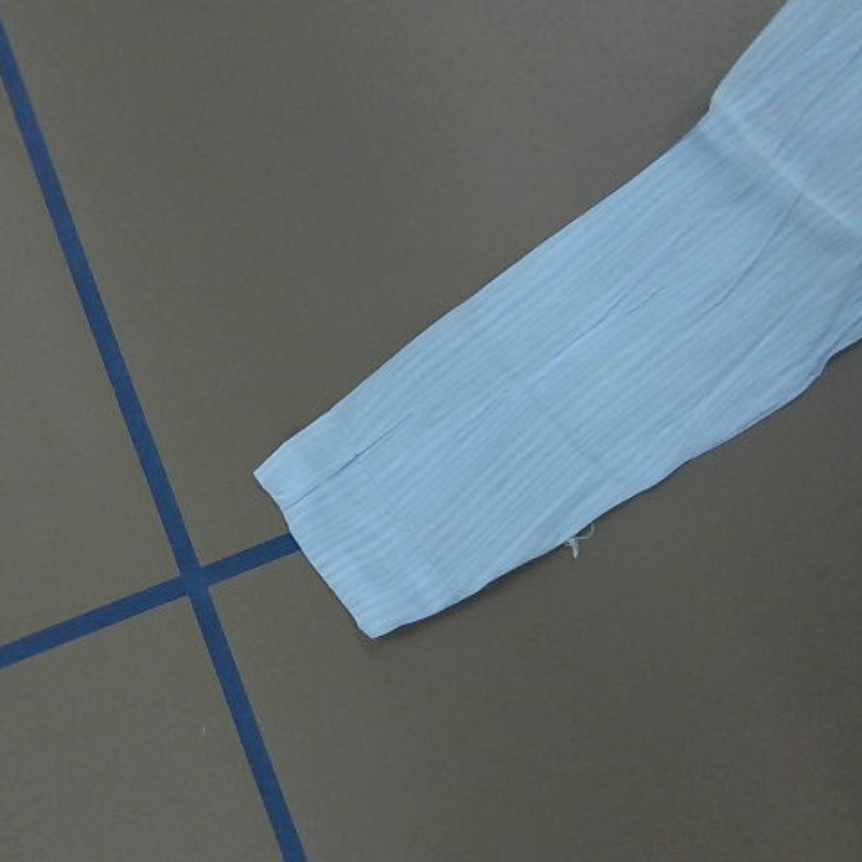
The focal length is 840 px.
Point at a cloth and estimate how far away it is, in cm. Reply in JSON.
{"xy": [697, 297], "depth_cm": 41.2}
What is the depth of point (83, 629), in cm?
40.4
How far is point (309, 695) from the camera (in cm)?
40.0
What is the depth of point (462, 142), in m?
0.424
